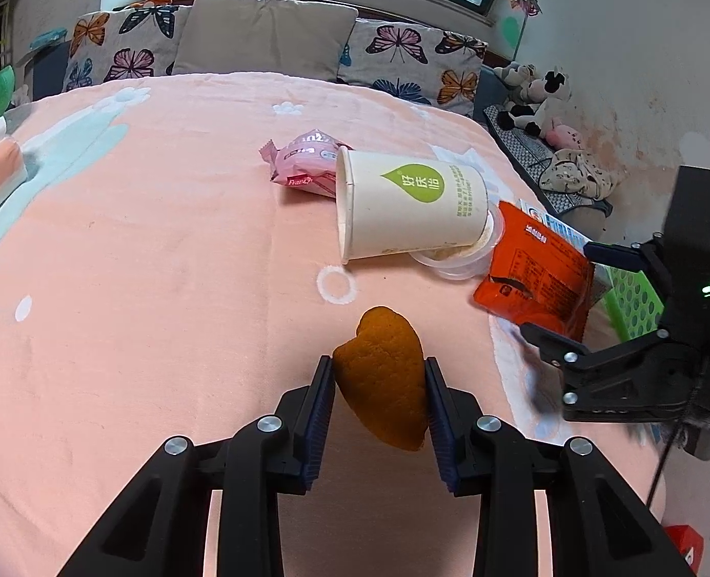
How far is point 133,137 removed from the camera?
0.245 metres

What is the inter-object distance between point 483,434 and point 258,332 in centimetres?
12.7

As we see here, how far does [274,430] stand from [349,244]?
0.107m

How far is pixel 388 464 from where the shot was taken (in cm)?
13.6

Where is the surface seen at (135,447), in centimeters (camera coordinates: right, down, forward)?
(-10.5, 7.4, 10.8)

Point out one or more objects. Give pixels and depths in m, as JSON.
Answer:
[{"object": "orange peel", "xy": [383, 374], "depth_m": 0.106}, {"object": "pink wrapper", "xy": [305, 163], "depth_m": 0.203}, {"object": "packet", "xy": [535, 271], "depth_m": 0.198}]

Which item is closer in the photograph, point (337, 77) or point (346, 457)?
point (346, 457)

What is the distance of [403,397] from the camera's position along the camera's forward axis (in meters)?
0.103

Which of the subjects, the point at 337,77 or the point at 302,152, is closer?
the point at 302,152

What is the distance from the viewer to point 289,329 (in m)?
0.169

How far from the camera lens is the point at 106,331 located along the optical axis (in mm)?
136

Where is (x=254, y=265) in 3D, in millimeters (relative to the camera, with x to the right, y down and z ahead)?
(-62, -14, 189)

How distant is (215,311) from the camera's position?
164mm

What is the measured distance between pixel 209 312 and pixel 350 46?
106.8 cm

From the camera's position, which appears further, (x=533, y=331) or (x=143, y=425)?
(x=533, y=331)

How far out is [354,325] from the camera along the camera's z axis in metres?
0.181

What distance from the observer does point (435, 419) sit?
87mm

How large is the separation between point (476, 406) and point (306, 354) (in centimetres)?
9.9
